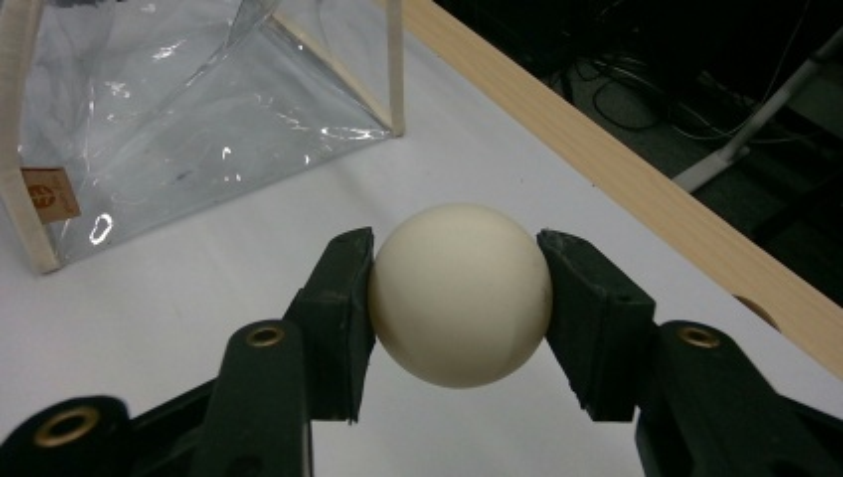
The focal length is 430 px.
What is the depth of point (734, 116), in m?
1.503
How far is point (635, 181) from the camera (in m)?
0.380
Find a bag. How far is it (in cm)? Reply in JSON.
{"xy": [187, 110], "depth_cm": 33.0}
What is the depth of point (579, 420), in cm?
23.1
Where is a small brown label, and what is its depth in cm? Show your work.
Position in the image: (52, 195)
Endpoints: (41, 167), (61, 219)
Size in the image = √((61 - 41)² + (219 - 167)²) = 56 px
True size ≈ 3.0 cm
Depth = focal length × true size / size in the image = 430 × 3.0 / 56 = 23.0 cm
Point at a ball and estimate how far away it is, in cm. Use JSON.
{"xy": [460, 295], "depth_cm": 6.9}
